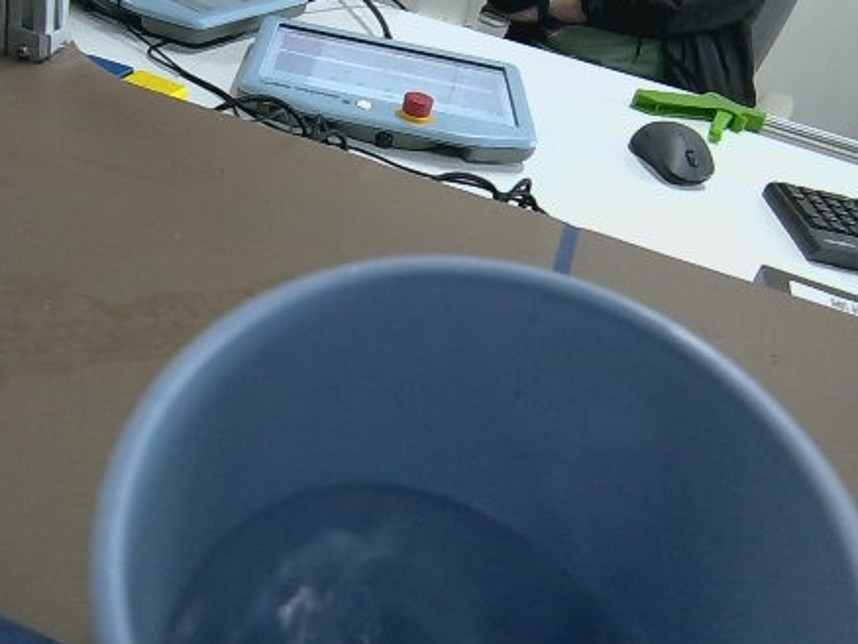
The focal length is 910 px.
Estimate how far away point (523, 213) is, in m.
0.590
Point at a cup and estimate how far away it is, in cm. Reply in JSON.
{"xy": [266, 605], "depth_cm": 19.2}
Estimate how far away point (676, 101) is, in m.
1.107
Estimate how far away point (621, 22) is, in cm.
157.9
